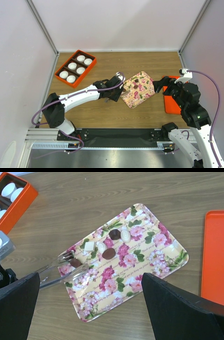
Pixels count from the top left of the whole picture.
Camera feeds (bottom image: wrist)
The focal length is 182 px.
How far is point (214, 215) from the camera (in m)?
0.418
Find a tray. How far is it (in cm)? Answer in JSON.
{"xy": [147, 260], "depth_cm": 44.1}
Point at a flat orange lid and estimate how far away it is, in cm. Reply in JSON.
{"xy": [219, 260], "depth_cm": 38.2}
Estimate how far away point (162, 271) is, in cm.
42.0
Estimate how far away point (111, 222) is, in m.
0.513
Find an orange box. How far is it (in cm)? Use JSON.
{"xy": [18, 206], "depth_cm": 66.6}
